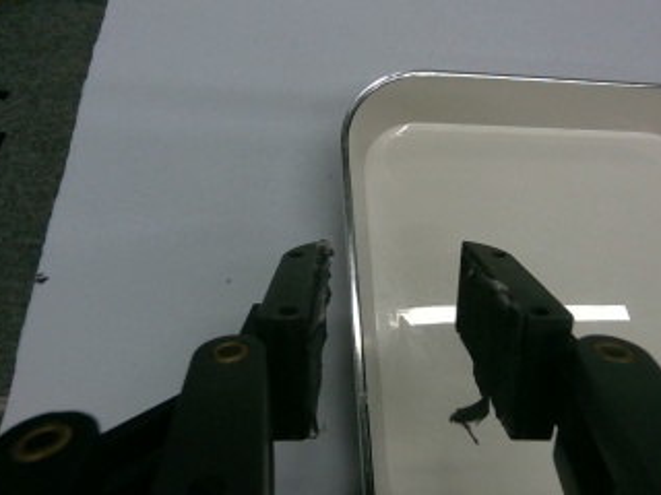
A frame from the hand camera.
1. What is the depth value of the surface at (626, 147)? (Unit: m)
0.161 m or so.
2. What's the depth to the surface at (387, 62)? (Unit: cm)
The surface at (387, 62) sits about 16.4 cm away.
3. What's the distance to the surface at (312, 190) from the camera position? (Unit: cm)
Depth: 14.0 cm.
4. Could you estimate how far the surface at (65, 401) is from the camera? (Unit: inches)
Somewhere near 4.4 in.
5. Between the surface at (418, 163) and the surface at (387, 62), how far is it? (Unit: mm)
43 mm or so.
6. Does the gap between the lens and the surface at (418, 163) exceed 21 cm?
No.
